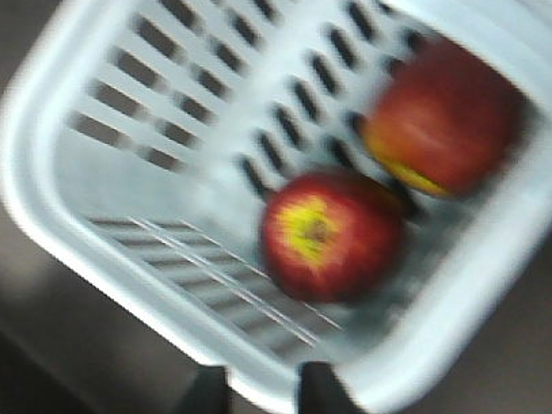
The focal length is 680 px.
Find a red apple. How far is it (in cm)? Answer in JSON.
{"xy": [332, 227], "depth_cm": 31.0}
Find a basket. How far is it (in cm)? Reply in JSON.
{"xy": [197, 71], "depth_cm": 34.4}
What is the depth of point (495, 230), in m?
0.232
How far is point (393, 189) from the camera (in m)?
0.357
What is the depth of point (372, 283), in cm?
31.7
